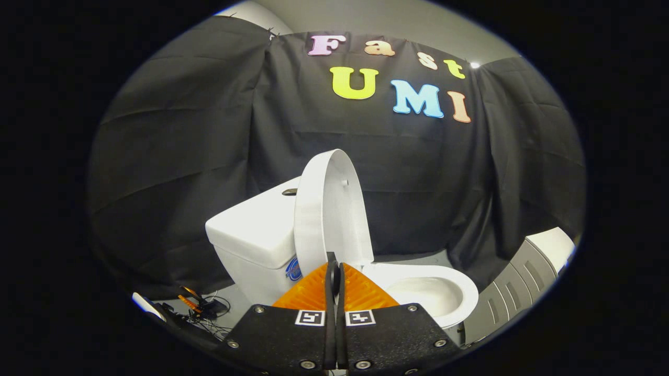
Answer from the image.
- Is pixel x=219, y=123 located more distant from the camera compared to pixel x=454, y=218? Return a boolean.
- False
- Could you tell me how far apart pixel x=219, y=123 and pixel x=454, y=218 really are? A rough figure will do. Answer in a sentence.
- Measured in 3D, the distance from pixel x=219, y=123 to pixel x=454, y=218 is 181 centimeters.
- Pixel x=454, y=174 — depth? A rough figure will do. Answer in a sentence.
- The distance from the camera to pixel x=454, y=174 is 100 centimeters.
